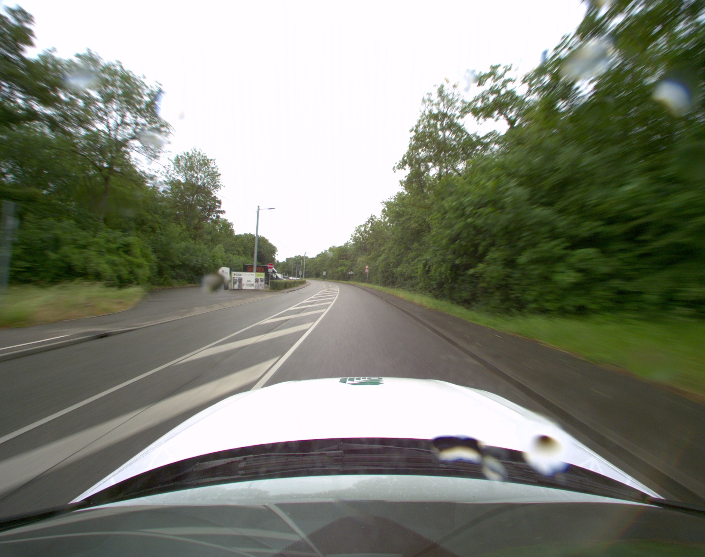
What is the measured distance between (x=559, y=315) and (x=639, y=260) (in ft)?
7.20

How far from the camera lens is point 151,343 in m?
6.30

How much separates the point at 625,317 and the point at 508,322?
2.15 meters

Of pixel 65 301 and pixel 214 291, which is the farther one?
pixel 214 291

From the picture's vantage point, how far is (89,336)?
263 inches

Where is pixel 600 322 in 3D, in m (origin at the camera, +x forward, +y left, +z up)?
(5.83, -5.37, -1.00)

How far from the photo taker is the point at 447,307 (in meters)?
11.4

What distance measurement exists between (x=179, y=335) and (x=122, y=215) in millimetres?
36555

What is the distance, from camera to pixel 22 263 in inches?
569

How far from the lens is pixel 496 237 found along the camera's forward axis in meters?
8.34

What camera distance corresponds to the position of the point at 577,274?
676 centimetres

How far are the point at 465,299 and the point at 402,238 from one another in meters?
14.4

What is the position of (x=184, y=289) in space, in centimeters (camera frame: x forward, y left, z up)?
(2795, 1831, -132)

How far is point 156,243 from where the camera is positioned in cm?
3035

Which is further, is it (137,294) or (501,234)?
(137,294)

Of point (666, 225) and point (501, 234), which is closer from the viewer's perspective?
point (666, 225)

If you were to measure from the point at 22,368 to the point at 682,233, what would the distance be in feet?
41.9

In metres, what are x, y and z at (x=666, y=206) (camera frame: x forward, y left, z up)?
(5.99, -7.02, 1.58)

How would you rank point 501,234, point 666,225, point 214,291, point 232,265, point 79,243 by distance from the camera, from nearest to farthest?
1. point 666,225
2. point 501,234
3. point 79,243
4. point 214,291
5. point 232,265

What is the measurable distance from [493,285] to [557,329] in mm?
4916

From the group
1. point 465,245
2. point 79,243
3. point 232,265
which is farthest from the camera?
point 232,265

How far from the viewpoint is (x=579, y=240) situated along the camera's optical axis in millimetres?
7961

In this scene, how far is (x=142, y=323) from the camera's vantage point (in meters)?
8.67
